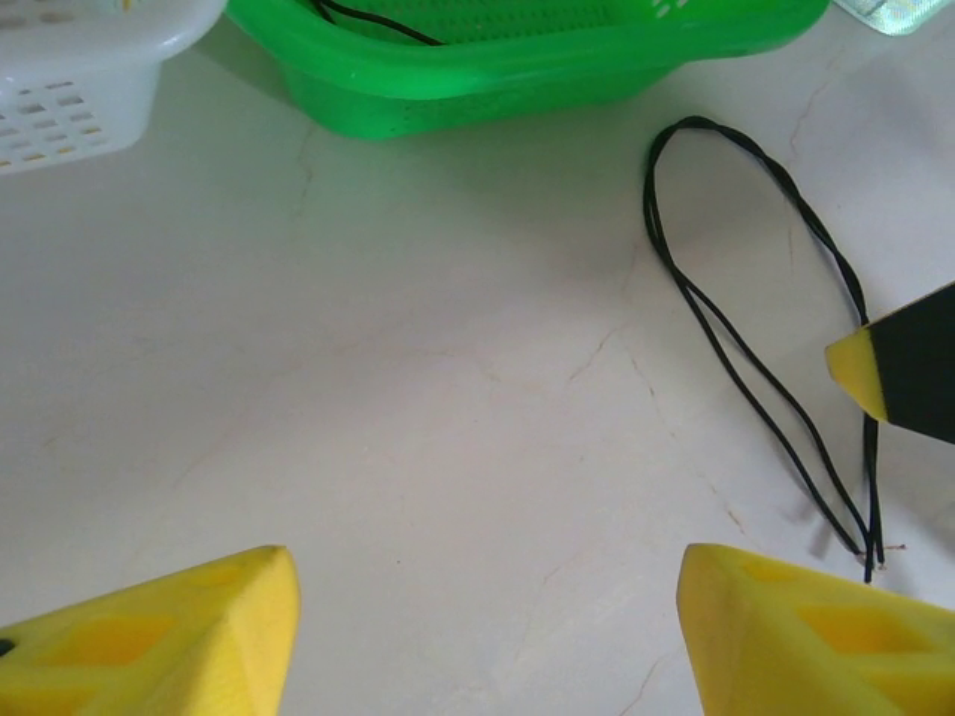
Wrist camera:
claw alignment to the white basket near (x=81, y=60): left: 10cm, up: 8cm
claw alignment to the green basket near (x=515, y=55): right: 1cm, up: 8cm
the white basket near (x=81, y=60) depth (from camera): 14cm
